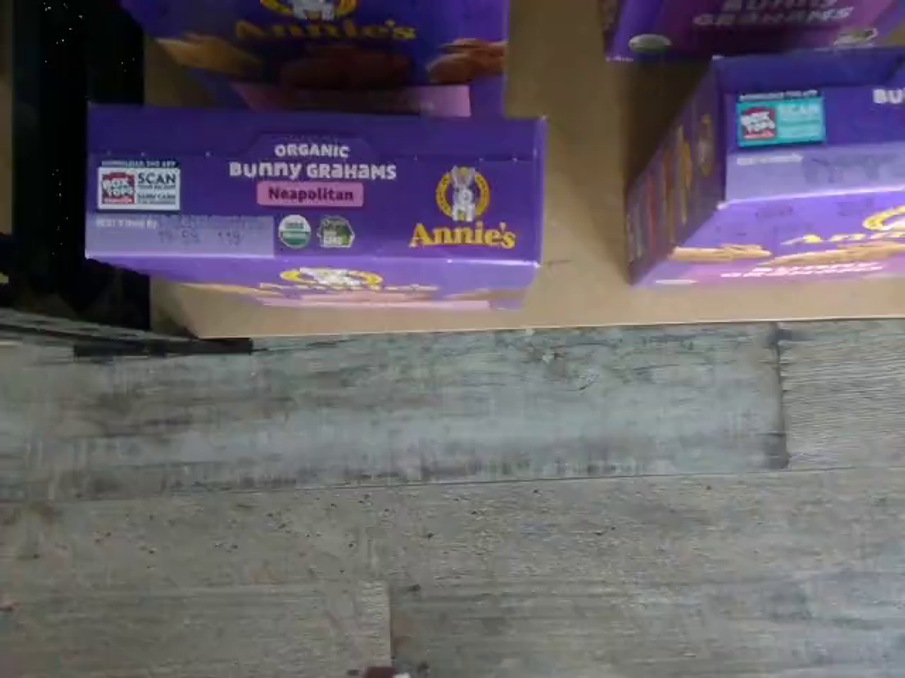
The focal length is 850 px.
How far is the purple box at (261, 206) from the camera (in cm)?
25.4
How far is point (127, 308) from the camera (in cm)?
43.5
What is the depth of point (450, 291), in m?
0.325
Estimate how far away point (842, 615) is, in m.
0.499
